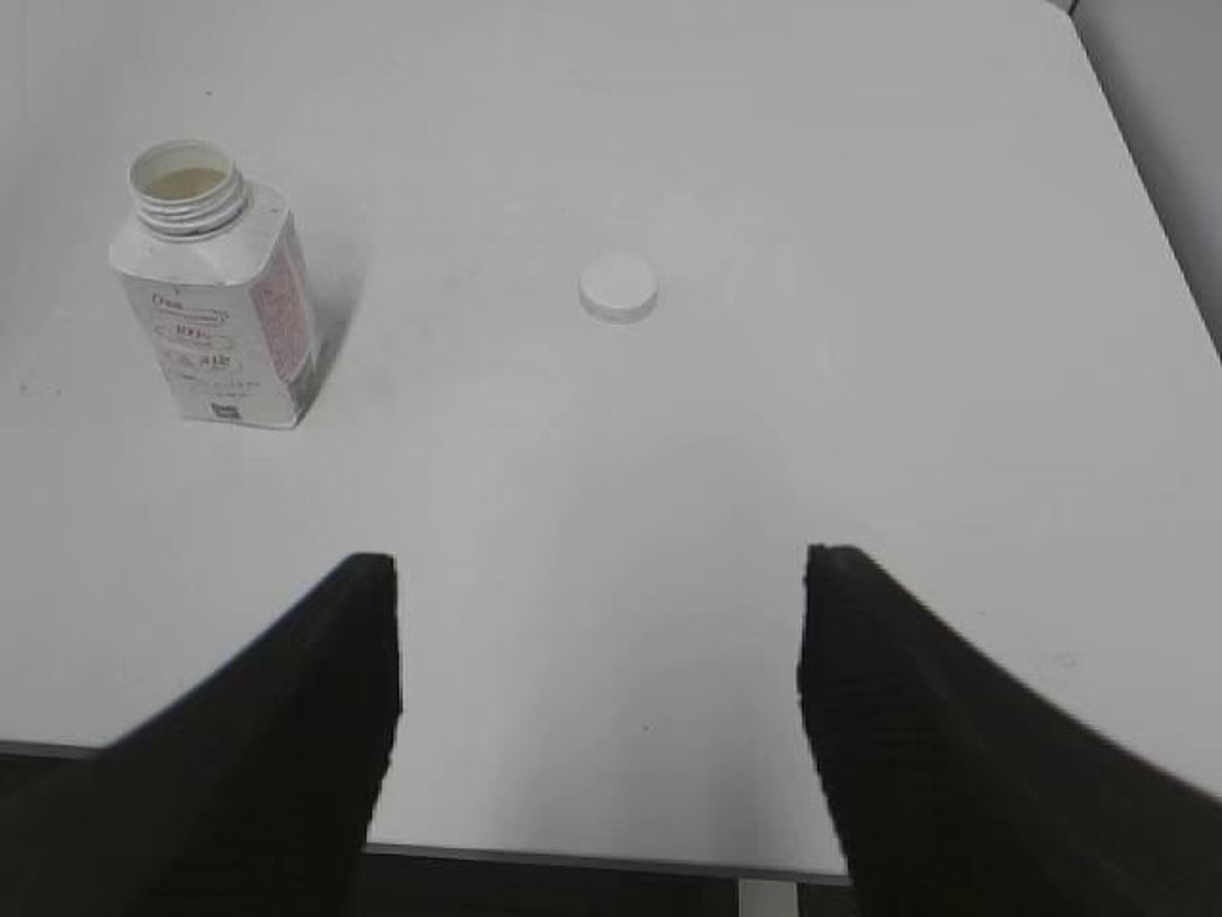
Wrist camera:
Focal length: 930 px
[request] Estimate the actual length of the bottle at 205,253. Measure in inches.
[reply] 4.7 inches
